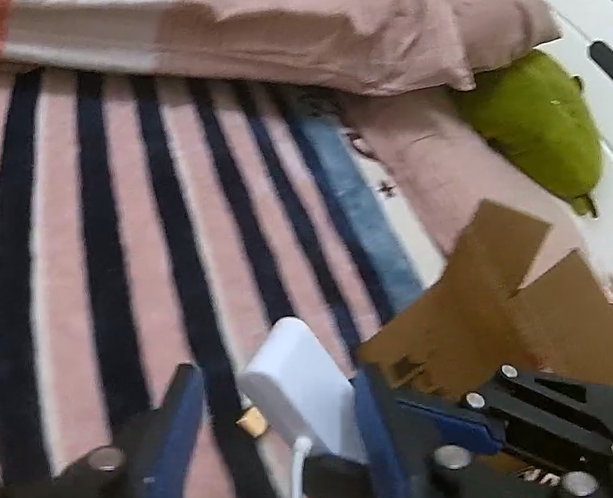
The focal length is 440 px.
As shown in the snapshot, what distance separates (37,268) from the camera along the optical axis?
0.849ft

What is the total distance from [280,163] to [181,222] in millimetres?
177

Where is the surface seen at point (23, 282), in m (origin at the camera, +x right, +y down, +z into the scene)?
(-0.185, 0.021, 0.246)

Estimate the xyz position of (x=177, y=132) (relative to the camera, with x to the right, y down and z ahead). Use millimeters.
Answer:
(-134, -124, 440)

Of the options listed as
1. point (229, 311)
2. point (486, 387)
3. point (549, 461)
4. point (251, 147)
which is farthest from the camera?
point (251, 147)

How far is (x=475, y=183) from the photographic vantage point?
1.955 feet

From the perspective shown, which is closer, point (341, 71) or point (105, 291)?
point (105, 291)

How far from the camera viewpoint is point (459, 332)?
0.951 ft

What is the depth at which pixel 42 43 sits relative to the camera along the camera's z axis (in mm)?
338

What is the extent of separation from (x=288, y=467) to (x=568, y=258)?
30.8 centimetres

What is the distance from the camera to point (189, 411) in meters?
0.099

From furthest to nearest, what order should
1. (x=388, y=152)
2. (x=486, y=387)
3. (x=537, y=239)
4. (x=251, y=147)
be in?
1. (x=388, y=152)
2. (x=251, y=147)
3. (x=537, y=239)
4. (x=486, y=387)

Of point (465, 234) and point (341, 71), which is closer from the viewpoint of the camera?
point (465, 234)

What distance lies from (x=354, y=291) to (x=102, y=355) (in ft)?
0.826

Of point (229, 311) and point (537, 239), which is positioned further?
point (537, 239)

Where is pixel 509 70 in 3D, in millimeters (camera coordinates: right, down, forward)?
(370, -323, 693)

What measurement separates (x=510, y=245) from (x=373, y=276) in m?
0.159

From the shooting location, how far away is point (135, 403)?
0.246 metres

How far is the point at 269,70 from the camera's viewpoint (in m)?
0.504

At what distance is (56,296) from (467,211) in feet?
1.611

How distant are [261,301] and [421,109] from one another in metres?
0.464

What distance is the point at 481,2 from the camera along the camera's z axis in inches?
22.57

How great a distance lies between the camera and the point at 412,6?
54.0 cm
